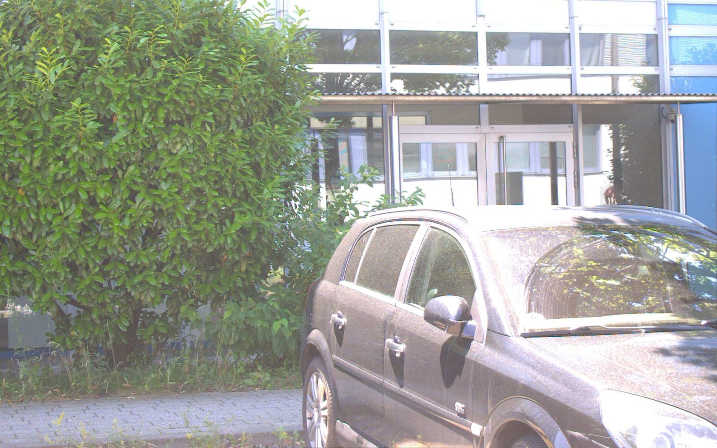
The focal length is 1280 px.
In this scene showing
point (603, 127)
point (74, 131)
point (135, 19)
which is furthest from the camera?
point (603, 127)

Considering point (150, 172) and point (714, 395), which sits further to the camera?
point (150, 172)

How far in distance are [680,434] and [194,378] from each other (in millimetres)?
6262

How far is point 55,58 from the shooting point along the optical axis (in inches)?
367

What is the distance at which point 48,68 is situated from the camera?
361 inches

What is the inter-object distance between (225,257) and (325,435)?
11.7 ft

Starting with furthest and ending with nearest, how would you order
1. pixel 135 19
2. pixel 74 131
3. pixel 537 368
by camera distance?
pixel 135 19, pixel 74 131, pixel 537 368

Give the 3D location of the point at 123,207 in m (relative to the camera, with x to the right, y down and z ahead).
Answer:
(-1.75, -0.09, 9.60)

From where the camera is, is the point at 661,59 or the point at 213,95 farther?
the point at 661,59

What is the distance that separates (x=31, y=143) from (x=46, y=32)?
92cm

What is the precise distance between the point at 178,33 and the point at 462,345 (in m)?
5.38

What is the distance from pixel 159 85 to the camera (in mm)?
9618

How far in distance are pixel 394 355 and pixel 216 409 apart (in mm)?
3583

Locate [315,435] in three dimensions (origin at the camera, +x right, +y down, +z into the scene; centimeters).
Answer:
(-23, 124, 742)

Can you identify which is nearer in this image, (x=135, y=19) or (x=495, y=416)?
(x=495, y=416)

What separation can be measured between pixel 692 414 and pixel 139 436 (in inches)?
183

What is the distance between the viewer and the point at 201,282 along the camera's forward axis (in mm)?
10228

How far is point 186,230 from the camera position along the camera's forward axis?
9.85 metres

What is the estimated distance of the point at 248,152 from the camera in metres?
10.0

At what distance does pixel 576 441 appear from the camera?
4.25 m

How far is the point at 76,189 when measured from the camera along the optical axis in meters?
9.40

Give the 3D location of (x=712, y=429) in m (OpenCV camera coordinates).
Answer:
(1.12, 0.66, 4.03)

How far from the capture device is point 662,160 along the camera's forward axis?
52.5 feet
